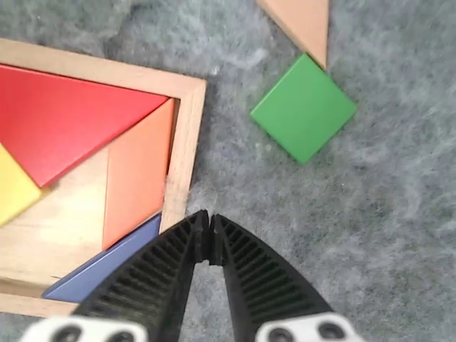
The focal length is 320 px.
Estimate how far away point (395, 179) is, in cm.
16.1
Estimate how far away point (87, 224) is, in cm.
15.5
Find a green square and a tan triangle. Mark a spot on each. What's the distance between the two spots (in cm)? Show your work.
Green square: pixel (304, 107), depth ≈ 14.5 cm
Tan triangle: pixel (299, 21), depth ≈ 13.8 cm
Gap in the image plane ≈ 3.5 cm
Depth gap = 14.5 − 13.8 = 0.7 cm
Straight-line distance = √(gap in the image plane² + depth gap²) = √(3.5² + 0.7²) = 3.6 cm
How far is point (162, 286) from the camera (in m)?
0.090
